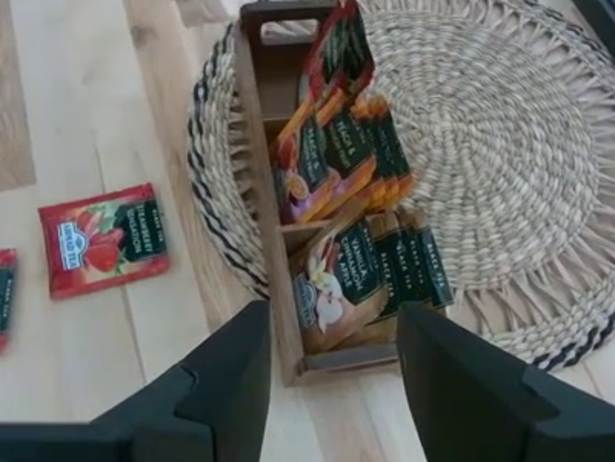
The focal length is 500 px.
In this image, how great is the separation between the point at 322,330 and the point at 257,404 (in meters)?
0.185

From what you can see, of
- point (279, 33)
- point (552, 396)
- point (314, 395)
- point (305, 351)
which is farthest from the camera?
point (279, 33)

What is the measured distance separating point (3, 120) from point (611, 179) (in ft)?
1.492

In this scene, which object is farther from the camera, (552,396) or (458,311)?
(458,311)

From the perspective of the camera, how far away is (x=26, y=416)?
0.905 feet

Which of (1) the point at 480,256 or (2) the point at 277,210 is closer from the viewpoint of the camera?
(2) the point at 277,210

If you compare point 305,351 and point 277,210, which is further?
point 277,210

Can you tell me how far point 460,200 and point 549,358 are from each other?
0.392 feet

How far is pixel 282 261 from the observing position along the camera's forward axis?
0.909 ft

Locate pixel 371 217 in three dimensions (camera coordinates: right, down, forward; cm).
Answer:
(3.4, -0.7, 27.4)

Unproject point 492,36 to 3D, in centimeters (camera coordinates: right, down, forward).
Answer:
(16.0, -16.8, 43.6)

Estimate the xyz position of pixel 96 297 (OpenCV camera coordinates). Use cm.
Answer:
(-13.4, 4.2, 30.8)

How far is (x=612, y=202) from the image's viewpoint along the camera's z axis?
14.94 inches

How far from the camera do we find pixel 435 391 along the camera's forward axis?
8.6 centimetres

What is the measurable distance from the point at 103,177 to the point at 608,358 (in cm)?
36.2

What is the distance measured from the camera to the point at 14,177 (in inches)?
13.14

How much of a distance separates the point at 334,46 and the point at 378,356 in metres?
0.197

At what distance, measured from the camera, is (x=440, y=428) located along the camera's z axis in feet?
0.277

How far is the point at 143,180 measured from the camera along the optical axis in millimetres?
345

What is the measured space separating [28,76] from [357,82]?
0.825 ft

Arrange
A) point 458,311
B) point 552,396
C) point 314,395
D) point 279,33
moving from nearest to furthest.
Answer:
point 552,396, point 314,395, point 458,311, point 279,33

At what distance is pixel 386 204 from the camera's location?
0.278 metres

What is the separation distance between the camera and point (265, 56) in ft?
1.196
